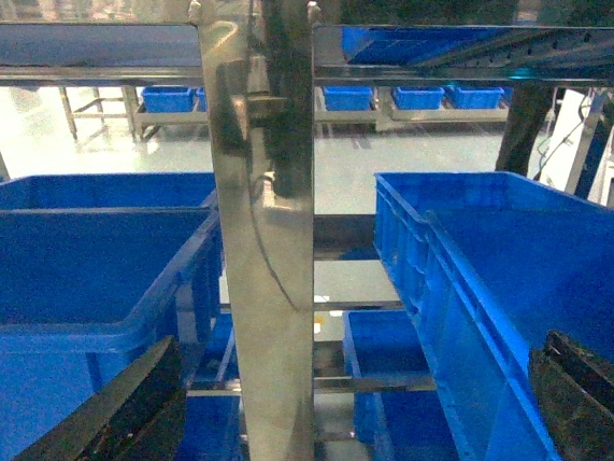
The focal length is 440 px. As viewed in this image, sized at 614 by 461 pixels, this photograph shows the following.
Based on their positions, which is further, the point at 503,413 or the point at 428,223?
the point at 428,223

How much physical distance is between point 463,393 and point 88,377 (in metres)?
0.33

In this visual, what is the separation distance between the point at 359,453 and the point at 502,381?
891 millimetres

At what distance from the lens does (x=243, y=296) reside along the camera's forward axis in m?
0.19

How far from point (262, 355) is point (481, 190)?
35.70 inches

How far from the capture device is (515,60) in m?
0.47

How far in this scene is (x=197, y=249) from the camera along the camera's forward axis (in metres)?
0.48

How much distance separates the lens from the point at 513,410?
29.9 centimetres

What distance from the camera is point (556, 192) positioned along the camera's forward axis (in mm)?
807

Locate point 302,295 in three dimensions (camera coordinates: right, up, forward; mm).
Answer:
(-2, -30, 195)

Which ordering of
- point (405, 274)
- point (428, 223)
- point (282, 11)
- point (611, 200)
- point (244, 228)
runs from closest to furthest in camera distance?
point (282, 11) < point (244, 228) < point (428, 223) < point (405, 274) < point (611, 200)

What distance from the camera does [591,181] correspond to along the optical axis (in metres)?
0.94

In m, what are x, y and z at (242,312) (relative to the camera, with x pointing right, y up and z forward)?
(-0.029, -0.038, 0.197)

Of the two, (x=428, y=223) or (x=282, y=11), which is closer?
(x=282, y=11)

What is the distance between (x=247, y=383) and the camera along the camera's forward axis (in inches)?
8.63

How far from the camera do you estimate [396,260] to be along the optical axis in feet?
2.51

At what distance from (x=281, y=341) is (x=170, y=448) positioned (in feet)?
0.36

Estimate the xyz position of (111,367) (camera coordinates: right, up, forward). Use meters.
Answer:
(-0.145, -0.103, 0.324)

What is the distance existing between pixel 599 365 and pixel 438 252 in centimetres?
42.5

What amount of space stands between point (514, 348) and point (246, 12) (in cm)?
27.6

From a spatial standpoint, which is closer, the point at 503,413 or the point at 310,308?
the point at 310,308

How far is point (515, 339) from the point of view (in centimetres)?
30.4

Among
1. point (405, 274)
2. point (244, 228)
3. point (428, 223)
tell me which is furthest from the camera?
point (405, 274)
